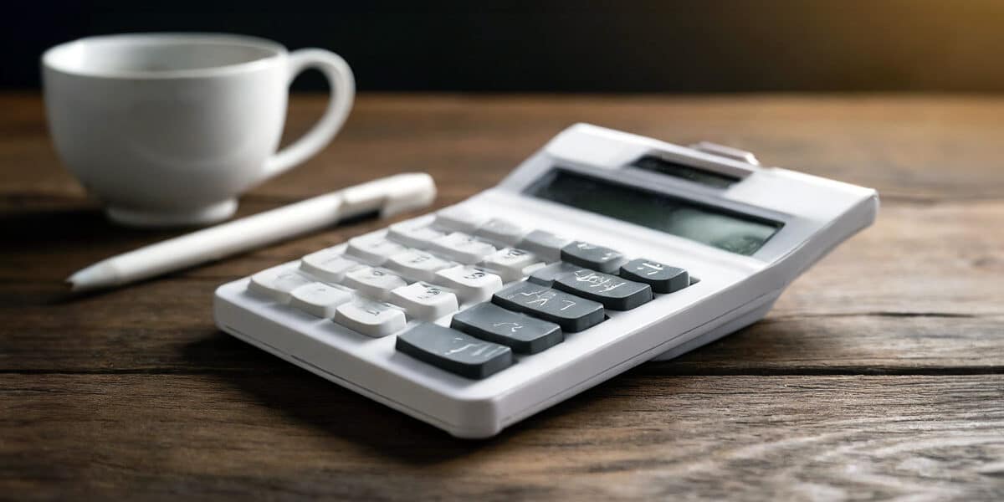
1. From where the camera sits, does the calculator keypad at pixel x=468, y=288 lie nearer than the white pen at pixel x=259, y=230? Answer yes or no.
Yes.
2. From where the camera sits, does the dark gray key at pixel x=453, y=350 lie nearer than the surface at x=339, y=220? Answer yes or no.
Yes.
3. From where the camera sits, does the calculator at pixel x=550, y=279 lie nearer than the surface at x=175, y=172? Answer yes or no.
Yes.
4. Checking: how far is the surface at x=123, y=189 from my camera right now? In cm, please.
50.7
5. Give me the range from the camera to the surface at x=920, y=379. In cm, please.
40.8
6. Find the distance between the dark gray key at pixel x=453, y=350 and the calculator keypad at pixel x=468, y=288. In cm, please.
3.5
